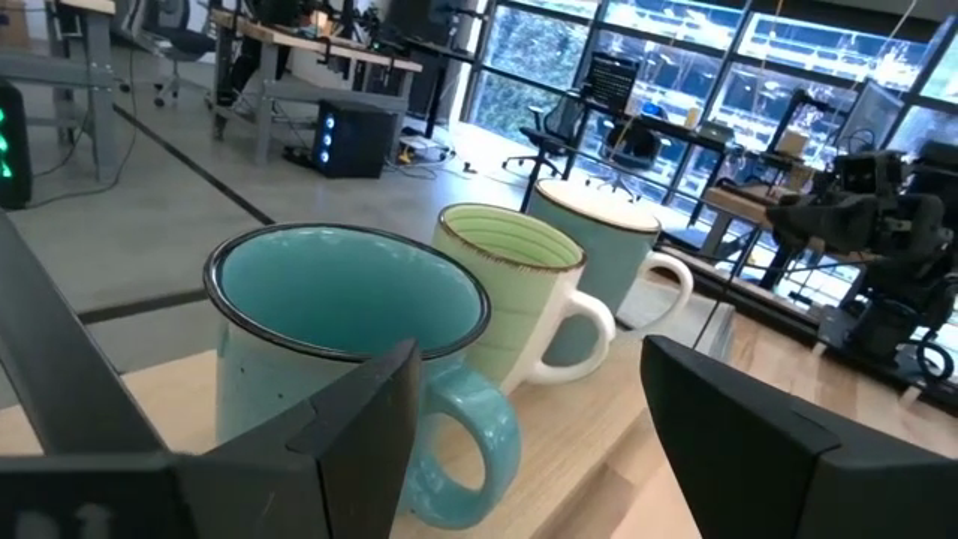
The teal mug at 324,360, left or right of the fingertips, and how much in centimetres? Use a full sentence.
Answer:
Laterally, the teal mug at 324,360 lies away from the gripper tips by 6.1 centimetres to the left.
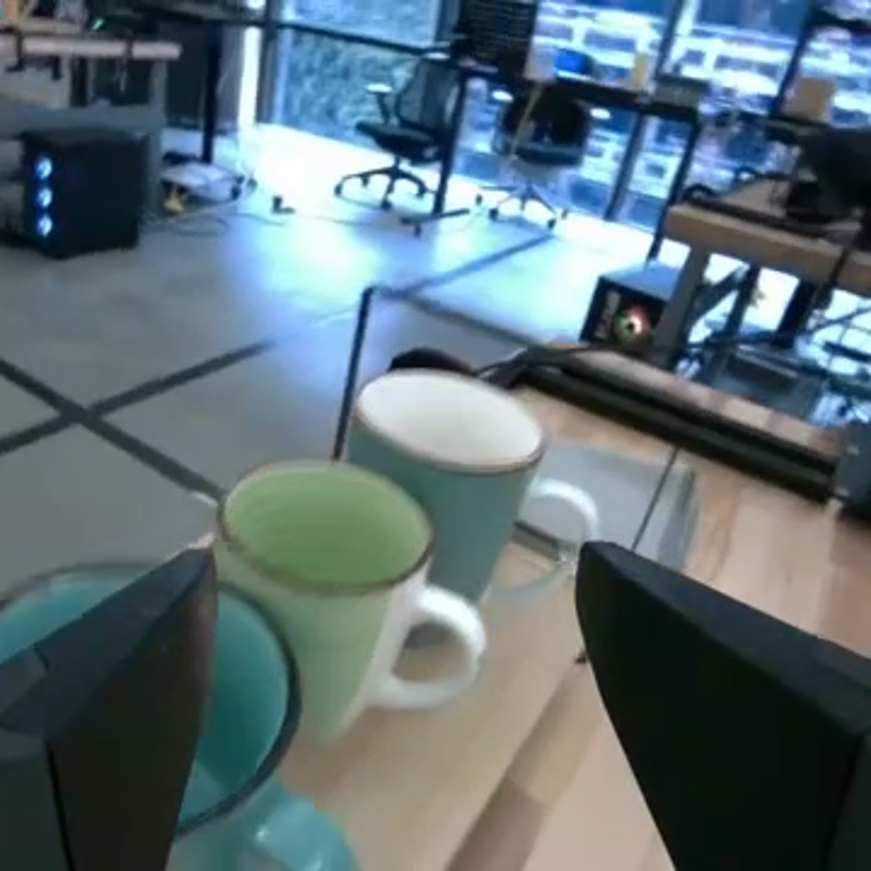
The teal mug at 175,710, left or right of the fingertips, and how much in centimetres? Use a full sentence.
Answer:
Laterally, the teal mug at 175,710 lies away from the gripper tips by 2.6 centimetres to the left.
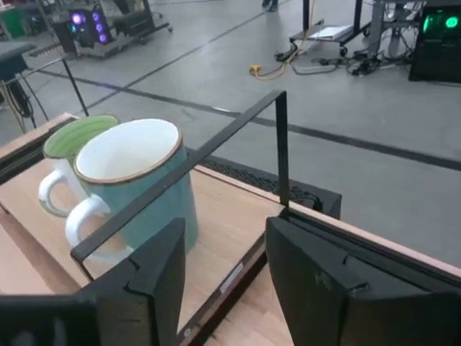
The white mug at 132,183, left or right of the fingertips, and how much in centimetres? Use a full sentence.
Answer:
Laterally, the white mug at 132,183 lies away from the gripper tips by 6.0 centimetres to the left.
